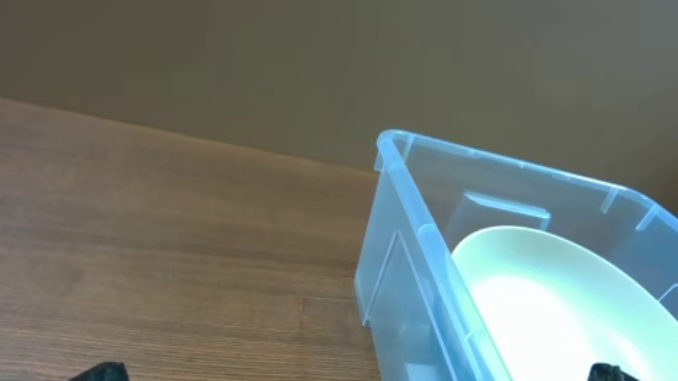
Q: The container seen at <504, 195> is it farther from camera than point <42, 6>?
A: No.
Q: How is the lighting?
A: Dim background, with a bright glare inside the dish.
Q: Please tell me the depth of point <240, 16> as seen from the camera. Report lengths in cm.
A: 53.8
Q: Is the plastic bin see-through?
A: Yes, the bin is translucent.
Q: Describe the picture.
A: A translucent blue plastic bin with a pale, rounded dish inside stands on a brown wooden surface in front of a plain wall.
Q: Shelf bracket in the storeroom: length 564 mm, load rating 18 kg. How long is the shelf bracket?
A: The shelf bracket is 564 mm long.
